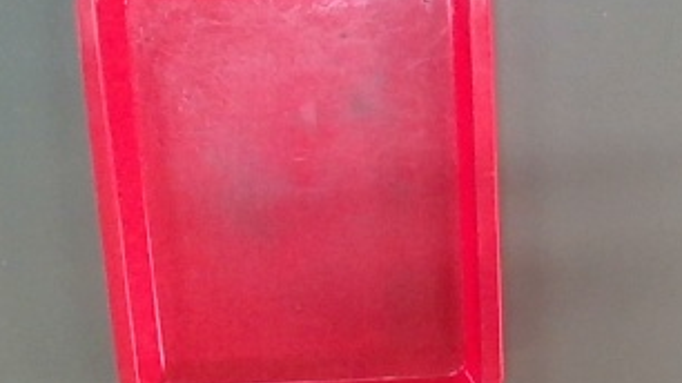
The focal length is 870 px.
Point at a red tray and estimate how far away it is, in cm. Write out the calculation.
Pixel: (293, 92)
Endpoints: (98, 196), (494, 177)
Apparent size = √((494 - 98)² + (196 - 177)²) = 396 px
Physical size ≈ 26.2 cm
Depth = focal length × physical size / apparent size = 870 × 26.2 / 396 = 57.6 cm
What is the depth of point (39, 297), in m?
0.61
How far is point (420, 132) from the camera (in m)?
0.59
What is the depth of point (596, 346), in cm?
62.6
